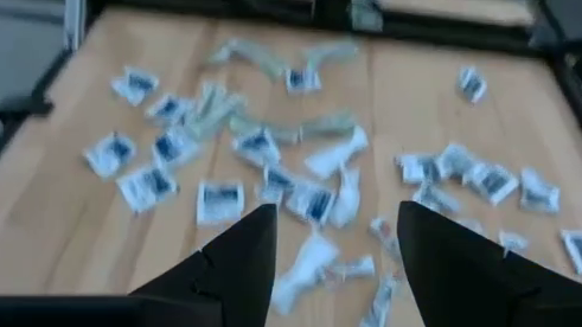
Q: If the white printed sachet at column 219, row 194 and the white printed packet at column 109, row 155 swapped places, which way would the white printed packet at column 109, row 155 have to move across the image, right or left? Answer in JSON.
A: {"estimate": "right"}
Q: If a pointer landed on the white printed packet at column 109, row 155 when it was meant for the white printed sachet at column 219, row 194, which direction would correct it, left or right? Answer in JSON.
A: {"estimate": "right"}
